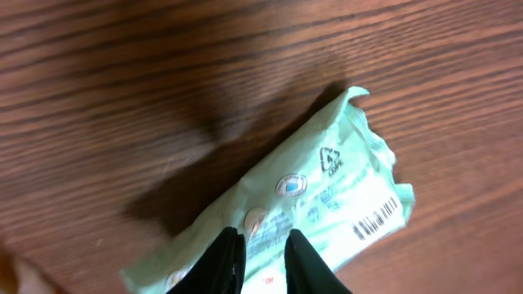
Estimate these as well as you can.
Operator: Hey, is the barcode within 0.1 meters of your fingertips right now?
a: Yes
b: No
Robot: a
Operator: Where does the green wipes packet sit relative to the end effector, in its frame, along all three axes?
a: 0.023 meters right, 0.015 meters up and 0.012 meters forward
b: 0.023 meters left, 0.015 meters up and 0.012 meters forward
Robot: a
